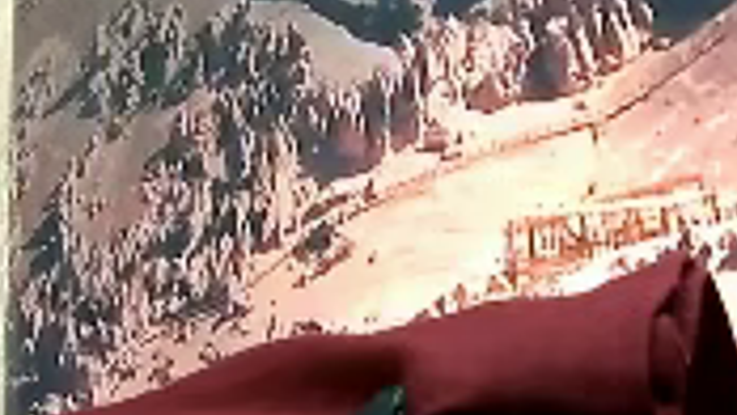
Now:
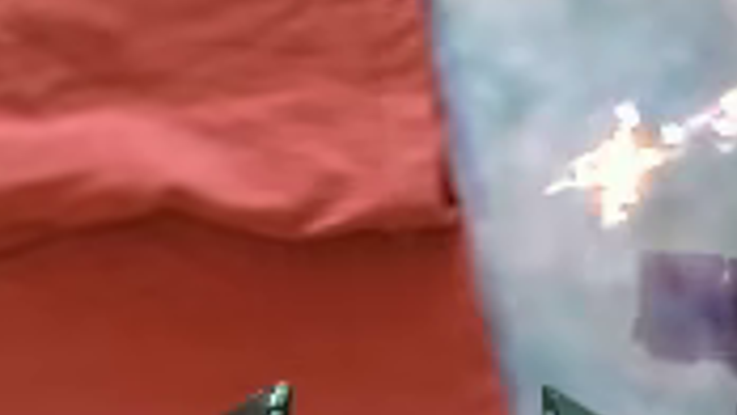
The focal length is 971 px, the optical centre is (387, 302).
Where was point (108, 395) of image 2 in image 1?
out of view
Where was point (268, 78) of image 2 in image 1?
out of view
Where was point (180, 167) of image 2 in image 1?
out of view
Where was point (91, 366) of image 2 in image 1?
out of view
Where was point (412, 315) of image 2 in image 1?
out of view
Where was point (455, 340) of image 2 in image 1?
out of view
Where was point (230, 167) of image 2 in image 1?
out of view
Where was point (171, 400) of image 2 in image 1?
out of view
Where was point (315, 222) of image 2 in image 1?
out of view
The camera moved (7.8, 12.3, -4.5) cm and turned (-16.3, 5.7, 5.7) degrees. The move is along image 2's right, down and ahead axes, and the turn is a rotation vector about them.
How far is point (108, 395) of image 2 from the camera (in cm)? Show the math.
Same point in image 1: out of view, so can't triangulate
Estimated depth: about 37.0 cm
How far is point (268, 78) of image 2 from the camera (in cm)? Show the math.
Same point in image 1: out of view, so can't triangulate
Estimated depth: about 33.7 cm
